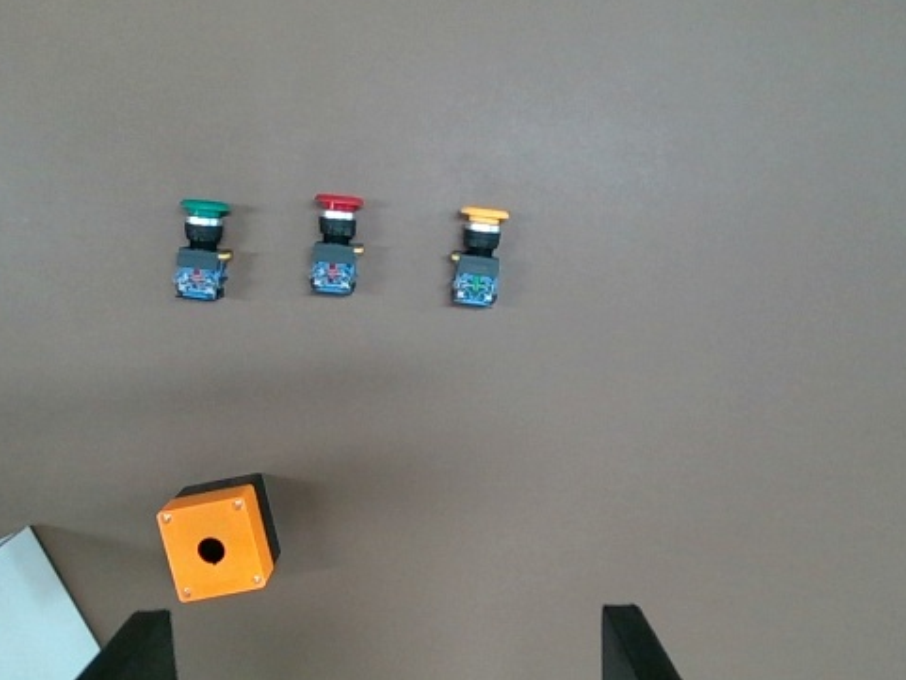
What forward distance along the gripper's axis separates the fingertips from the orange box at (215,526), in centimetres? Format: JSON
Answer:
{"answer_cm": 39.8}
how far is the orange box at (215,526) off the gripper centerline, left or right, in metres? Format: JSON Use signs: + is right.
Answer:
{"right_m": -0.158}
